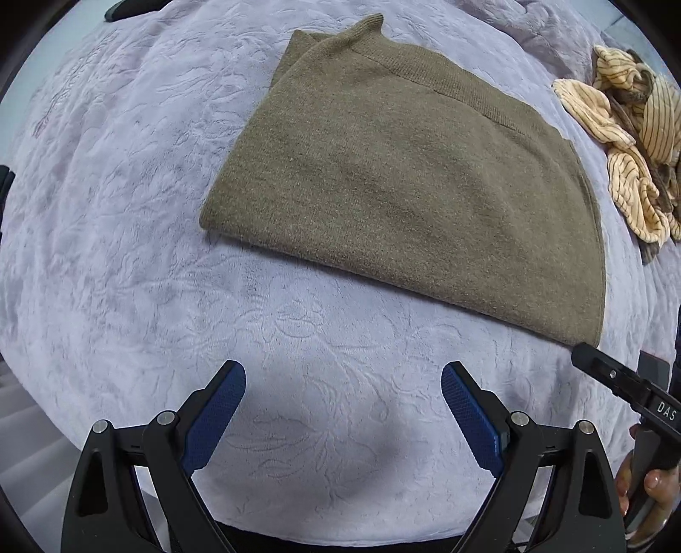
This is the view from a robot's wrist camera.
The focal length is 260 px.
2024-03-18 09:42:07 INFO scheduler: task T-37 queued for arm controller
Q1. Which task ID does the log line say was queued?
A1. T-37

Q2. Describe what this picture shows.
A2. A gripper with two dark jaws hovers over a bed where a piece of knitwear is laid out, while a hand holds a black device off to the right.

Q3. Of the surface at (343, 74) and the lilac bedspread at pixel (127, 212), which sits deeper in the scene?
A3. the surface at (343, 74)

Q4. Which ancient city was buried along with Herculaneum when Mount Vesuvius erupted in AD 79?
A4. Pompeii was buried in that eruption.

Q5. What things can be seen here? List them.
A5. There is a folded knit garment, a crumpled striped cloth, a pale quilted bedspread, two gripper jaws, and a hand holding a black device.

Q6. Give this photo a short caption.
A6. Gripper above clothes on a bed

Q7. what depth is the surface at (144, 208) at
A7. about 158 mm

Q8. At what distance from the camera does the olive-brown knit garment at pixel (408, 179) appear?
A8. about 176 mm

Q9. What's the distance to the surface at (137, 376) from the camera position?
A9. about 147 mm

